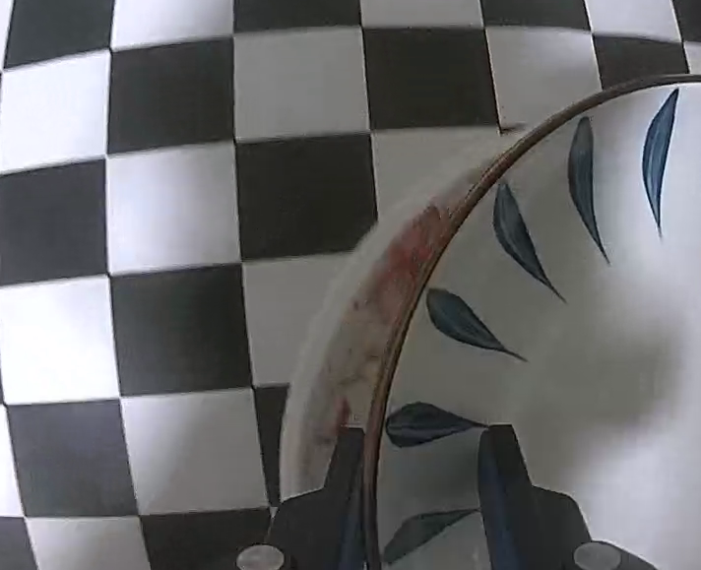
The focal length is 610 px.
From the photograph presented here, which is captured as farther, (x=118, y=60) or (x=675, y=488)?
(x=118, y=60)

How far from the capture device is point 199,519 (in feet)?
0.633

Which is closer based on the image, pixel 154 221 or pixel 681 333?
pixel 681 333

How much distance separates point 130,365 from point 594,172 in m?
0.158

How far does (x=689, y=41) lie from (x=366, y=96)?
6.09 inches

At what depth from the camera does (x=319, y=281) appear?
0.203 metres

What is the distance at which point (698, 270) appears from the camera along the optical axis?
15.6cm

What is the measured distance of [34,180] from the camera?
19.5 cm

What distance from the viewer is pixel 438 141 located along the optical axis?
0.210 meters

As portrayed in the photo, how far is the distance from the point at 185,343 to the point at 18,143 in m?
0.100

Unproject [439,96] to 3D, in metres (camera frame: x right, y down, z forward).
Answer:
(0.032, -0.070, 0.211)

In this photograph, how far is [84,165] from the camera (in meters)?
0.197

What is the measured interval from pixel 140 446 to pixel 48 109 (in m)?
0.127

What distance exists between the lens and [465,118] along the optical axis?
211 mm

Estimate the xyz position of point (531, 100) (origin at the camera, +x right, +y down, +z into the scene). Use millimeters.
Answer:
(68, -71, 214)

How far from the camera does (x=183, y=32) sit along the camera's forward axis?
0.204 metres

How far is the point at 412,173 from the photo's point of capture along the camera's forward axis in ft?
0.682

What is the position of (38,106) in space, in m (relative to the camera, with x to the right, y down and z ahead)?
(-0.120, -0.066, 0.197)

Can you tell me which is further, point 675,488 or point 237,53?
point 237,53

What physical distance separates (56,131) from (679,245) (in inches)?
8.44

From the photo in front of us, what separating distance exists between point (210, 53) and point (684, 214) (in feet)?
0.559
